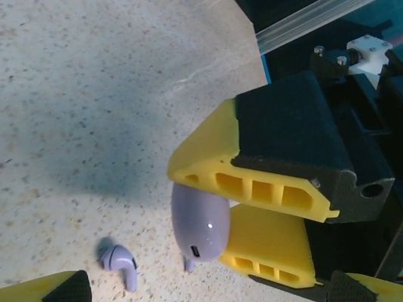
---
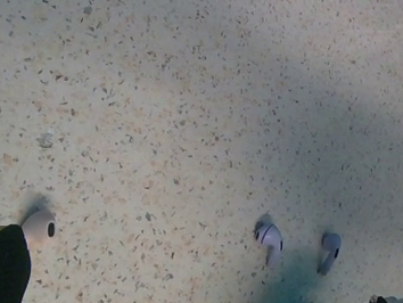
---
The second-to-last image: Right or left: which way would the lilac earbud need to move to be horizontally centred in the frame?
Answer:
Right
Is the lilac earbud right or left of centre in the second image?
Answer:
Right
